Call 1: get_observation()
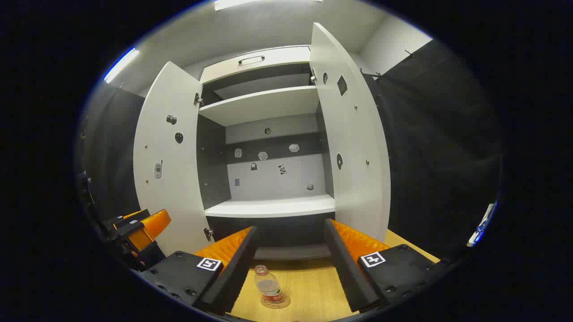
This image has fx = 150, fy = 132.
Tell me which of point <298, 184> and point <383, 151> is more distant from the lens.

Point <298, 184> is deeper.

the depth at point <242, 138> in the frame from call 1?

Somewhere near 76.4 cm.

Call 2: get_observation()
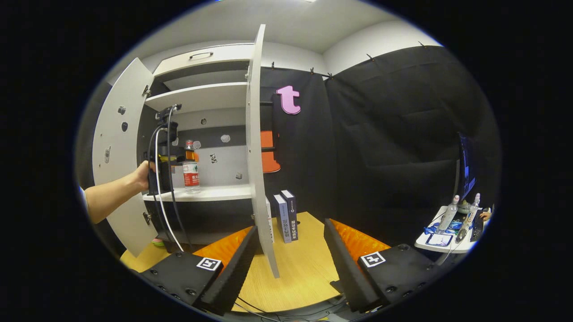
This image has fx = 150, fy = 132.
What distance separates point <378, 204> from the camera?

Point <378, 204> sits about 84.7 cm away.

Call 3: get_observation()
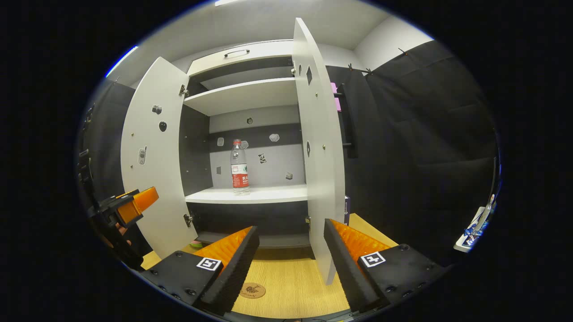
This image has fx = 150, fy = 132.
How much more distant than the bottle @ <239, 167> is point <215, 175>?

Something like 22.0 cm.

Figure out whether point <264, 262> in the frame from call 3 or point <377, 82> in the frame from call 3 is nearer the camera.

The nearer one is point <264, 262> in the frame from call 3.

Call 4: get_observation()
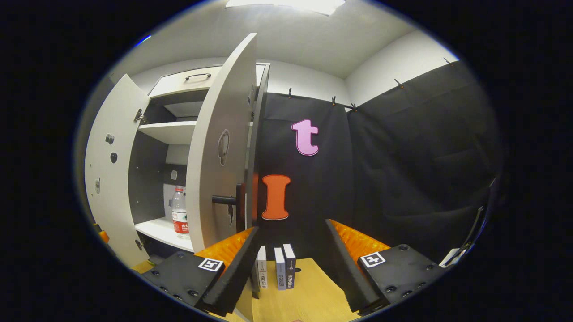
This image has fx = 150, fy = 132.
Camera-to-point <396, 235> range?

Close to 56.6 cm.

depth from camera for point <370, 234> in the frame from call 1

Approximately 18.3 cm.

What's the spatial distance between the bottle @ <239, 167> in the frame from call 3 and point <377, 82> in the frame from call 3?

About 129.1 cm, straight-line.

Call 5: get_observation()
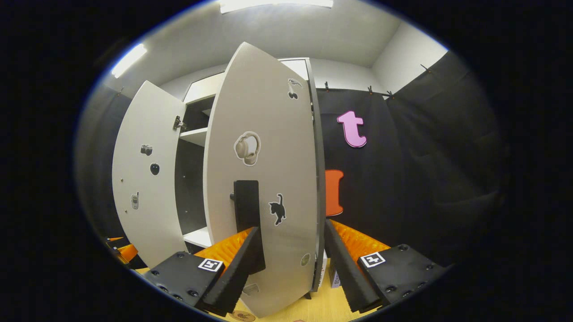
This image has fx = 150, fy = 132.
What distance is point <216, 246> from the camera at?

Around 9.3 cm.

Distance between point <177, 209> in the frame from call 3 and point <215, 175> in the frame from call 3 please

Around 36.1 cm.

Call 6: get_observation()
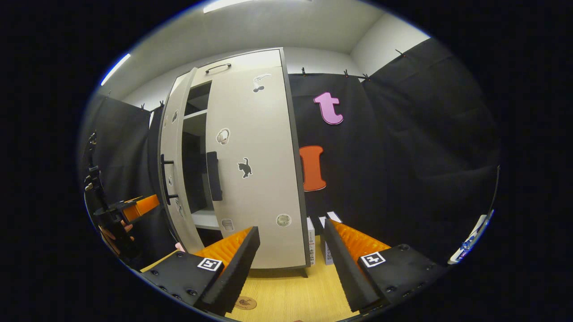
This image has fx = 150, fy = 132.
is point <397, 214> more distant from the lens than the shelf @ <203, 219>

Yes.

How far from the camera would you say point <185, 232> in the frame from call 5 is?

Approximately 42.1 cm.

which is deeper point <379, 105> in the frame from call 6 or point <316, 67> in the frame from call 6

Point <316, 67> in the frame from call 6, I'd say.

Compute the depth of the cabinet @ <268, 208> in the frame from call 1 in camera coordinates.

Maybe 52.3 cm.

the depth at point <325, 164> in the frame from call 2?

111.9 cm or so.

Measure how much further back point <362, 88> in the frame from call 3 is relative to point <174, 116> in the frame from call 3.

Point <362, 88> in the frame from call 3 is 54.3 cm farther back.

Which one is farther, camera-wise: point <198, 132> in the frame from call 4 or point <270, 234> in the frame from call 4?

Probably point <270, 234> in the frame from call 4.

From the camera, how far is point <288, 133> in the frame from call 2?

I'd say 103.3 cm.

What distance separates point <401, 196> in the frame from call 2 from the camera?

70.3 cm or so.

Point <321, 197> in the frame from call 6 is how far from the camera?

Close to 91.6 cm.

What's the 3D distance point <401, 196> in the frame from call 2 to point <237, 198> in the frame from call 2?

I get 96.9 cm.

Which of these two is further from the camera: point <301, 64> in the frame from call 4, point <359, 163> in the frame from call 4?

Point <301, 64> in the frame from call 4 sits farther back.

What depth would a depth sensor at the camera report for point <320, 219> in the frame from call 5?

Depth: 31.9 cm.

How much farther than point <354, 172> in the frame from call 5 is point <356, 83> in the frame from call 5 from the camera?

Roughly 55.8 cm farther from the camera.

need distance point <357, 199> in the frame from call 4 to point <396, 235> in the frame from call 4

That's roughly 42.5 cm.

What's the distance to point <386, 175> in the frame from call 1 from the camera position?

Somewhere near 16.2 cm.

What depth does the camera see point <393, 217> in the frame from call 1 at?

Roughly 84.4 cm from the viewpoint.

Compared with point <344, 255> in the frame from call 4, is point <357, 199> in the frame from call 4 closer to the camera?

No.

